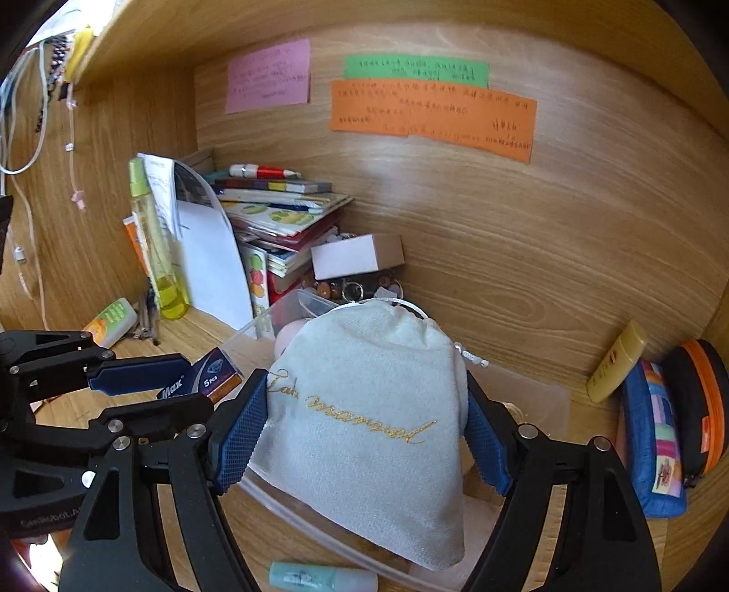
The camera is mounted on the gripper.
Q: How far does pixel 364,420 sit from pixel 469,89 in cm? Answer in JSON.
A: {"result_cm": 27.1}
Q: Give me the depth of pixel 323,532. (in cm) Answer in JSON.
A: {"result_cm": 10.2}
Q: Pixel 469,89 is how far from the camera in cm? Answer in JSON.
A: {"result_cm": 18.6}
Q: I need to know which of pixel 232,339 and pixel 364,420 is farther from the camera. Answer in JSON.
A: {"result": "pixel 232,339"}
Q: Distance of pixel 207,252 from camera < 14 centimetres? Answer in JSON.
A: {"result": false}
